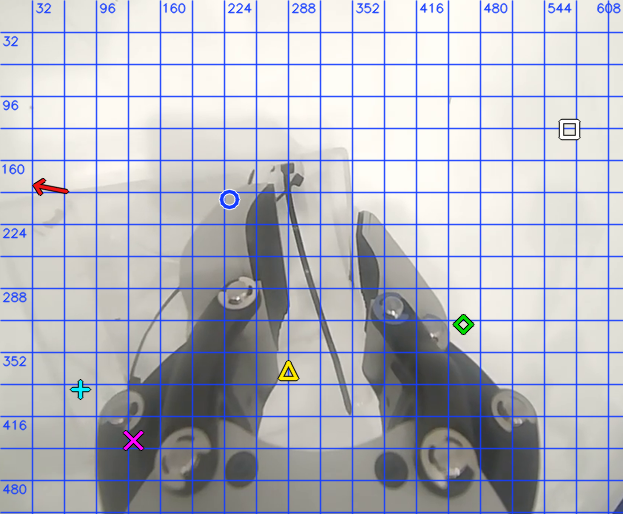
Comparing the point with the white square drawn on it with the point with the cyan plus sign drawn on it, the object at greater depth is the point with the white square drawn on it.
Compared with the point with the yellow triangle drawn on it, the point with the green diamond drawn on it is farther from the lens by 2.7 cm.
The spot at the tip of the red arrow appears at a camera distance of 11.9 cm.
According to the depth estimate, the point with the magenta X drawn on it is 7.0 cm from the camera.
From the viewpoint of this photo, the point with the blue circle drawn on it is 11.5 cm away.
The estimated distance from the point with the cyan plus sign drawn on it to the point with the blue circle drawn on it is 10.1 cm.
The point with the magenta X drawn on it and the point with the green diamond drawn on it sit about 17.3 cm from each other.
